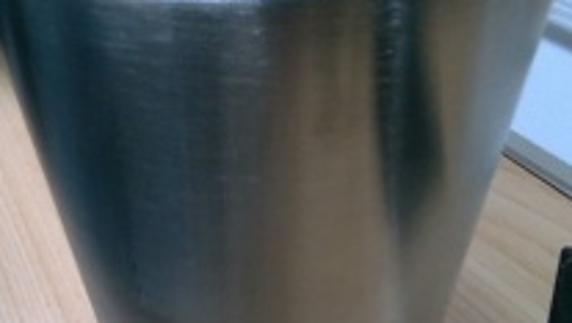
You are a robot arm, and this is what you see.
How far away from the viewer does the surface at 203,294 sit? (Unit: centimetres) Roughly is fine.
10 cm from the camera.
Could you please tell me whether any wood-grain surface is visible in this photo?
Yes, it is.
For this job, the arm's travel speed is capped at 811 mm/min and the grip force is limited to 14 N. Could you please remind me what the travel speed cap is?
811 mm/min
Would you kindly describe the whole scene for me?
A shiny, brushed metal container that narrows toward the bottom fills most of the view, with soft reflections on its side. It is in front of a light brown surface with a wood grain. Part of a pale, flat object shows at the right, and a small dark shape is at the lower right edge.
